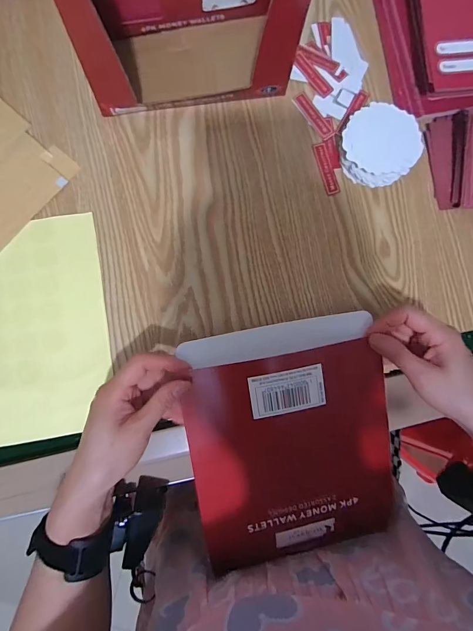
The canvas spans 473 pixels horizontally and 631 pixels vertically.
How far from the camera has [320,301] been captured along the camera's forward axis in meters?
0.351

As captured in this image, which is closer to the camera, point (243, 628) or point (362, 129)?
point (243, 628)

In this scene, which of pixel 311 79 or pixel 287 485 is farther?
pixel 311 79

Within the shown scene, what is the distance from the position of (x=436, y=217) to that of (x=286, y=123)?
0.191 m

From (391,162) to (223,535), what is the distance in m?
0.390

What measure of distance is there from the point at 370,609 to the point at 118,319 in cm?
31.2

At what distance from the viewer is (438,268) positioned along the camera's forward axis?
1.180ft

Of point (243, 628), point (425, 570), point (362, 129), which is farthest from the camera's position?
point (362, 129)

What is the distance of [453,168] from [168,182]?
302 mm

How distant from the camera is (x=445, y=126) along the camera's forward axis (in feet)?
1.192

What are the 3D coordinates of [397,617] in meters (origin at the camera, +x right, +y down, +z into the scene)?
(0.111, 0.207, 0.232)

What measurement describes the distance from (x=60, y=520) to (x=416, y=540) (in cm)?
32.1

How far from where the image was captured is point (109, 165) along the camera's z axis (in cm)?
35.3

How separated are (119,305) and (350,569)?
311mm

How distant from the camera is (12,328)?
1.094ft

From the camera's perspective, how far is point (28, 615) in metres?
0.261

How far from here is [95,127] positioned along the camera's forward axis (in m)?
0.355

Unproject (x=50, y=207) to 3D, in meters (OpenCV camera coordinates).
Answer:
(-0.188, -0.109, 0.342)

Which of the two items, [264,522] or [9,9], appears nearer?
[264,522]

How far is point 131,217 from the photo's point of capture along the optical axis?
0.350 m

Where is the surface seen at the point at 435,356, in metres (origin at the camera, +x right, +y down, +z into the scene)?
(0.169, 0.035, 0.287)

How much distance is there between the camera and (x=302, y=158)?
1.193 ft

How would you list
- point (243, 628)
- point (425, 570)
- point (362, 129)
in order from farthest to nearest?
point (362, 129)
point (425, 570)
point (243, 628)
